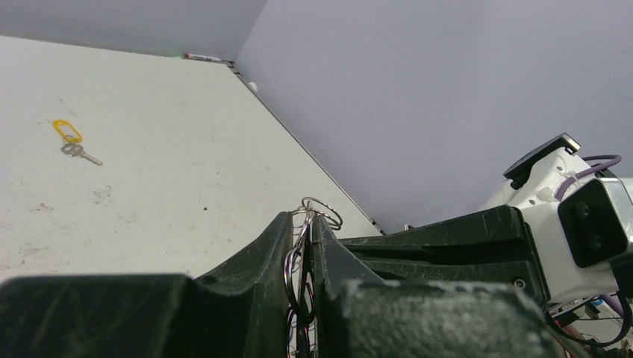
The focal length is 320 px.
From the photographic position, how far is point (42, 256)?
351 millimetres

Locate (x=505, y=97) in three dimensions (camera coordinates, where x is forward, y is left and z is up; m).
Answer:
(0.683, -0.407, 0.183)

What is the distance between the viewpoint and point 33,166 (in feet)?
1.35

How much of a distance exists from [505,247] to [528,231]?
20 millimetres

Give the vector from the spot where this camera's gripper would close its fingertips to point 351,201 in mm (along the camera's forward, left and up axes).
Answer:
(696, -102, -30)

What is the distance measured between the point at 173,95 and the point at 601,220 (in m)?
0.73

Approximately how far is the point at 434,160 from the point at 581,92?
304mm

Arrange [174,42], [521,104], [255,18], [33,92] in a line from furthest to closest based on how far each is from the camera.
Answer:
1. [255,18]
2. [174,42]
3. [521,104]
4. [33,92]

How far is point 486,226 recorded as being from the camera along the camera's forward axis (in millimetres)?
198

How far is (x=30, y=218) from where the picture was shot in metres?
0.37

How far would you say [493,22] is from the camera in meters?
0.67

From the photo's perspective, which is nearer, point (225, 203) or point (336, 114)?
point (225, 203)

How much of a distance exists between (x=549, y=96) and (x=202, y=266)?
72.3 cm

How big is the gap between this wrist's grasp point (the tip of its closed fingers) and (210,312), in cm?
11.1

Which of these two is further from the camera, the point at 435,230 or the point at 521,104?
the point at 521,104

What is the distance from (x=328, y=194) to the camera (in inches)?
31.26

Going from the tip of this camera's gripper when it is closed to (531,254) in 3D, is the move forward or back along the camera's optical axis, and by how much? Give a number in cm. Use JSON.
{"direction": "forward", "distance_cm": 3.8}

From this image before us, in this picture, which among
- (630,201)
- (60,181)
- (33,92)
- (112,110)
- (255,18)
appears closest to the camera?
(630,201)

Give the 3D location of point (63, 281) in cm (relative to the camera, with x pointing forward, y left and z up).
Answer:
(3.4, 2.7, -1.0)

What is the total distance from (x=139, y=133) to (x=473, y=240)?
55.8cm

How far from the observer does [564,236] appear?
0.611ft

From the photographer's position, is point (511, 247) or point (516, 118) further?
point (516, 118)

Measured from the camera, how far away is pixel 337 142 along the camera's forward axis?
90.2 cm

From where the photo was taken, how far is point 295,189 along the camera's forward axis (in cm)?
72.7

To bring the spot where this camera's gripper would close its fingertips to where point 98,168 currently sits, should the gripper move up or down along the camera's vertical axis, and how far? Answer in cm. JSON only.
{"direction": "up", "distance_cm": 3.8}

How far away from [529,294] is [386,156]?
2.251 ft

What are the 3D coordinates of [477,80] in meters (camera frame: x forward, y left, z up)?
(0.703, -0.356, 0.225)
